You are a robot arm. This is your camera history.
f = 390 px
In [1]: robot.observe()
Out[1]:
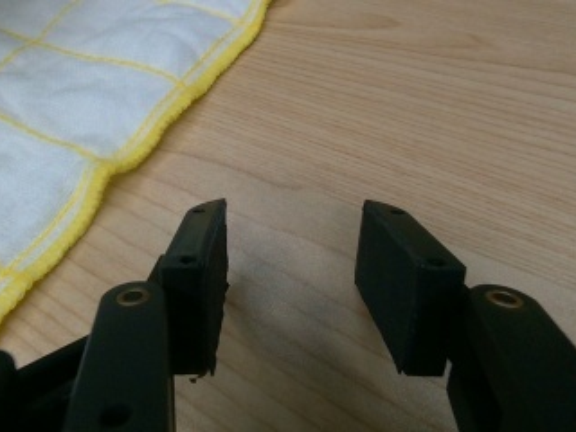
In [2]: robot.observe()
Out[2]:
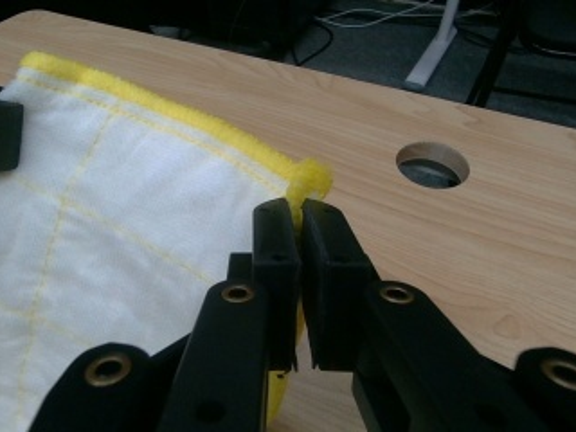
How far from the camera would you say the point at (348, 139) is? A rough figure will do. About 309 millimeters.
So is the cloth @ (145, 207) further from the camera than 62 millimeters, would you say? Yes.
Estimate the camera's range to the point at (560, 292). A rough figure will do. About 222 millimeters.
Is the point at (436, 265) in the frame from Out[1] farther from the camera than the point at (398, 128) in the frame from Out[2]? No.
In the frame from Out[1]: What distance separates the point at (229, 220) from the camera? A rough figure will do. About 123 millimeters.
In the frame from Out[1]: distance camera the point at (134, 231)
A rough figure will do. About 121 millimeters.
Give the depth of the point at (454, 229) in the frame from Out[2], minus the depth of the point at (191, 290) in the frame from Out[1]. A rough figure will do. 181 millimeters.
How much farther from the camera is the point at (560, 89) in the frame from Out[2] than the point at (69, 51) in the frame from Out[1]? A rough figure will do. 1265 millimeters.
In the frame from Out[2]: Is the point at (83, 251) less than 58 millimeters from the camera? No.
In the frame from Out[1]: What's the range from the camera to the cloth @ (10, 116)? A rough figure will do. About 143 millimeters.
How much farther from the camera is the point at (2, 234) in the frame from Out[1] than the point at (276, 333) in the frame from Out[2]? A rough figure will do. 39 millimeters.
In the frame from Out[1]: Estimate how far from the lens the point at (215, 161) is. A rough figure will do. About 135 millimeters.
